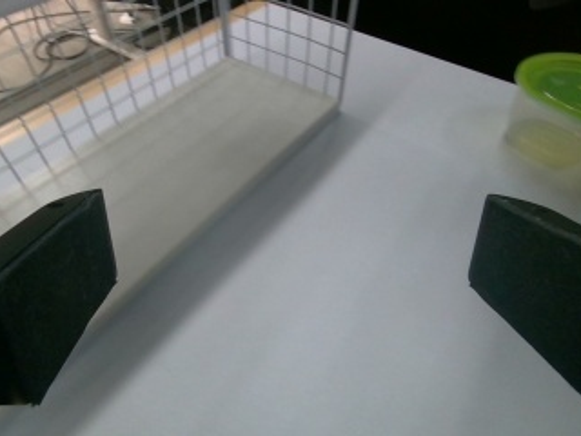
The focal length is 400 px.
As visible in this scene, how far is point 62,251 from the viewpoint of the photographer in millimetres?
73

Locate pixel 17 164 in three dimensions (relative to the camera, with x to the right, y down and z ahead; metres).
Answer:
(-0.245, -0.048, 0.336)

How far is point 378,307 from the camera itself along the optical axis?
0.27 m

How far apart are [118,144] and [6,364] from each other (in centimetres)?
32.4

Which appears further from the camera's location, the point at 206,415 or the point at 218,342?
the point at 218,342

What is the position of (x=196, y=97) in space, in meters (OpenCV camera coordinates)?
(-0.097, -0.125, 0.401)

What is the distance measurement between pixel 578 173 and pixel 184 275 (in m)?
0.36

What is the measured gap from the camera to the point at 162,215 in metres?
0.30

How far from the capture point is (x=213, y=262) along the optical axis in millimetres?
290

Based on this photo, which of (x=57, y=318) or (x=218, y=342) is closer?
(x=57, y=318)

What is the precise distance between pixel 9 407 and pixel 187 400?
10.1 centimetres

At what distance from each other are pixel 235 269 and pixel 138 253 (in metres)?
0.07

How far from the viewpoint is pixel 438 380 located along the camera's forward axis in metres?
0.24

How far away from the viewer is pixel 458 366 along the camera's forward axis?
0.825ft

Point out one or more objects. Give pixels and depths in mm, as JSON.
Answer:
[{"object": "green-lidded tub", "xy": [576, 115], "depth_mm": 324}]

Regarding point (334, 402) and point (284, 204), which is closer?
point (334, 402)

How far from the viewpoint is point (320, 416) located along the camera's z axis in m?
0.23

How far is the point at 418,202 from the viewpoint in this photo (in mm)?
338
